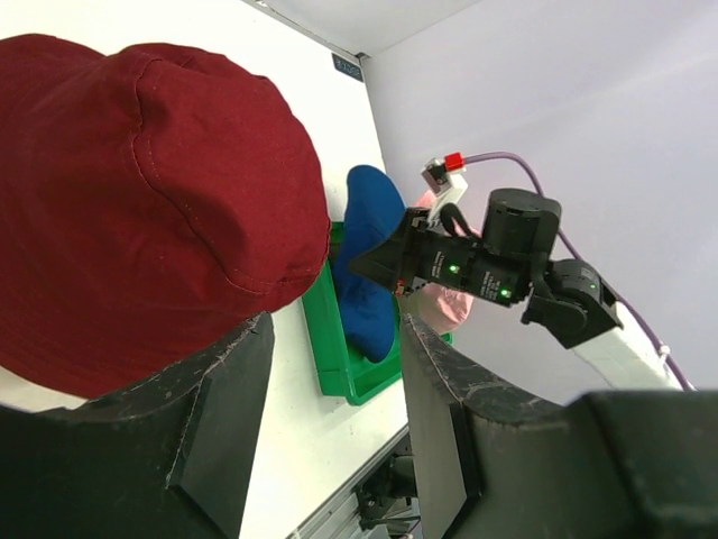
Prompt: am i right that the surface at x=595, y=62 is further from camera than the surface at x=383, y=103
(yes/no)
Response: no

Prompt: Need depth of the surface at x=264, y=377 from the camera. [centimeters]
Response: ~13.6 centimetres

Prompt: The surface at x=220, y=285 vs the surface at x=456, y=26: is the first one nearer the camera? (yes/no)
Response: yes

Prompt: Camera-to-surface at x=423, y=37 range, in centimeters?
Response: ~89.9 centimetres

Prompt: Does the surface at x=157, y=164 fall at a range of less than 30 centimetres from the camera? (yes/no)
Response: yes

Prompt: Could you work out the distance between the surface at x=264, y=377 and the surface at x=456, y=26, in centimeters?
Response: ~92.5 centimetres

